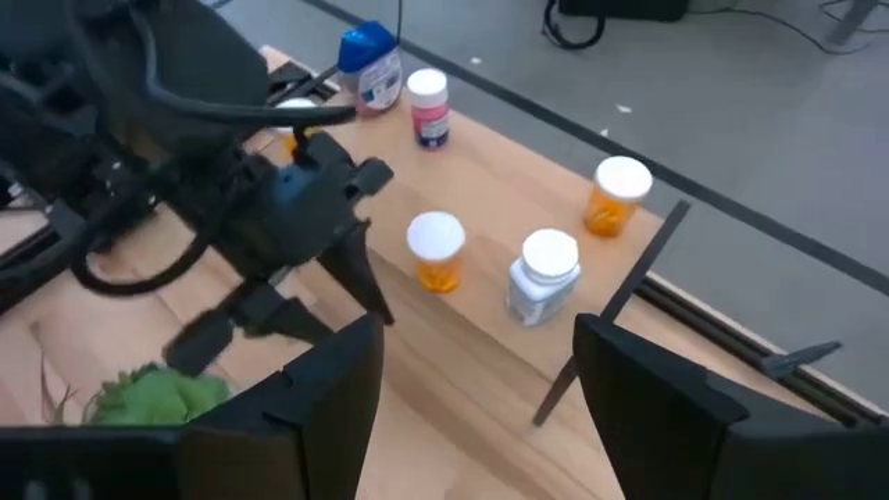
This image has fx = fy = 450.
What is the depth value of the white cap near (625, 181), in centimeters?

37.5 centimeters.

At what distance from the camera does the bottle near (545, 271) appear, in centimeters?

31.6 centimeters.

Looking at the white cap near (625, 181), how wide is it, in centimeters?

4.6 centimeters.

